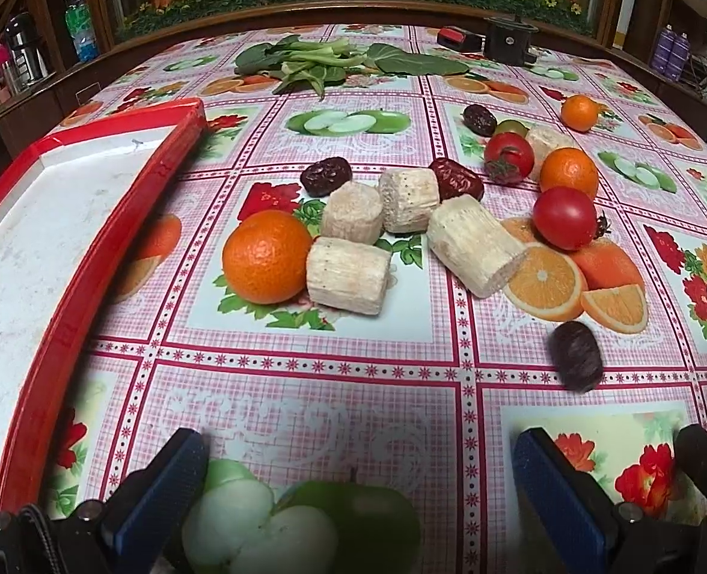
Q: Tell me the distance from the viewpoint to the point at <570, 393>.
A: About 11.6 cm
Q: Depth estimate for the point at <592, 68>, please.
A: About 40.2 cm
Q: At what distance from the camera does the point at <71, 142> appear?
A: About 23.8 cm
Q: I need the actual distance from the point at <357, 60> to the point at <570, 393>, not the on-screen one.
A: About 32.8 cm
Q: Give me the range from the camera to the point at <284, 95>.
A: About 29.2 cm
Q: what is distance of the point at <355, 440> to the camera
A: About 10.9 cm
